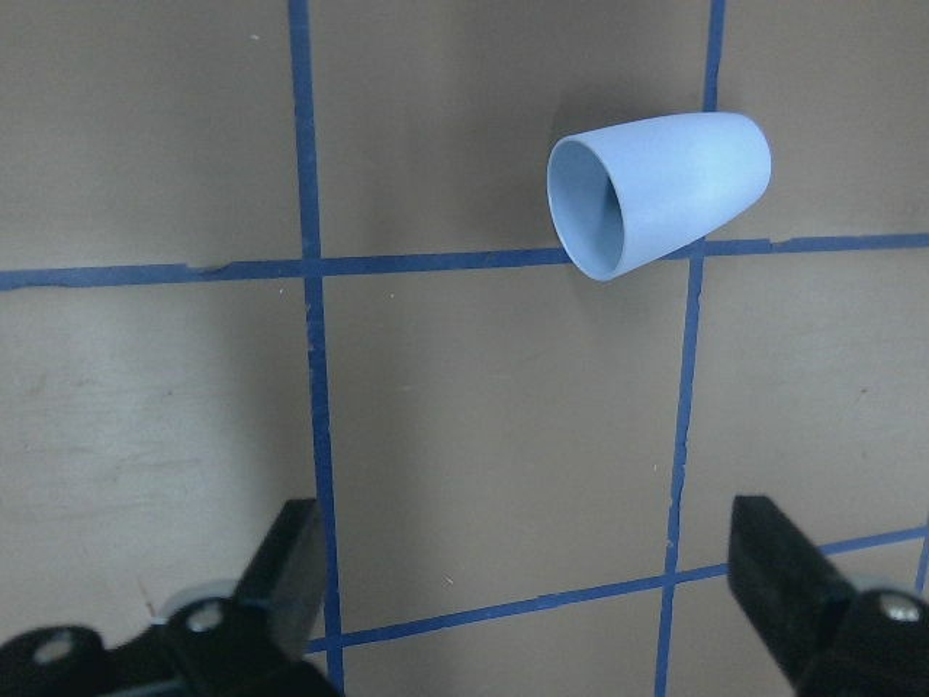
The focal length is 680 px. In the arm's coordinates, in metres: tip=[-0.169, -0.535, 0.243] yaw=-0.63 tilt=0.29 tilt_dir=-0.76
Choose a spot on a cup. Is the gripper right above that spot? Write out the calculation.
Cup: pixel (640, 189)
Going straight down, the gripper lands at: (384, 316)
Gap right in the image ≈ 0.119 m
Gap up in the image ≈ 0.069 m
Image right, in the arm's axes = (cos(yaw), sin(yaw)) = (cos(-0.63), sin(-0.63)) = (0.808, -0.589)
Image up, in the arm's axes = (-sin(yaw), cos(yaw)) = (0.589, 0.808)
Move = gap right × image right + gap up × image up = 0.119 × (0.808, -0.589) + 0.069 × (0.589, 0.808) = (0.137, -0.014) m
Target = tip + move = (-0.169, -0.535) + (0.137, -0.014) = (-0.032, -0.549) m
Distance to move = √(0.137² + (-0.014)²) = 0.138 m
Lined up (within 0.02 m)? 0.138 ≥ 0.02, so no
